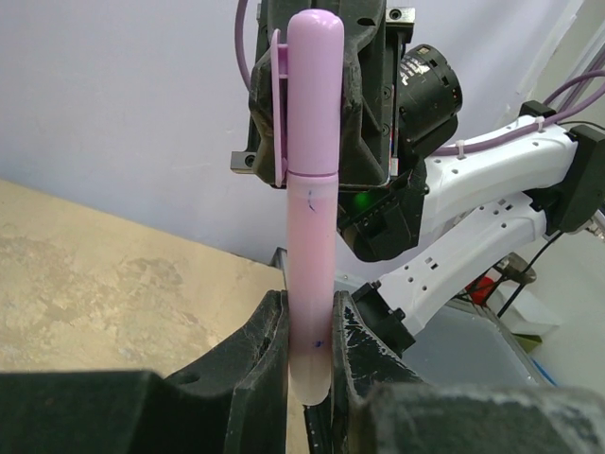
Question: What's the distance to the spot at pixel column 604, row 150 from the camera position? In cm, please.
Answer: 35.8 centimeters

Question: How far is the spot at pixel column 88, row 157 from the spot at pixel column 575, row 261? In cm, please.
Answer: 295.2 centimeters

Question: Not the pixel distance, the real one: how far is the spot at pixel column 267, row 163 from the spot at pixel column 457, row 201? In cm, please.
Answer: 23.2 centimeters

Question: How far is it from the spot at pixel column 604, row 150 over to the spot at pixel column 303, row 289? In cm, please.
Answer: 38.0 centimeters

Question: How far is the spot at pixel column 575, row 261 from where the picture was taken? In cm, please.
Answer: 259.8 centimeters

Question: closer one? the spot at pixel column 88, row 157 / the spot at pixel column 63, row 304
Answer: the spot at pixel column 63, row 304

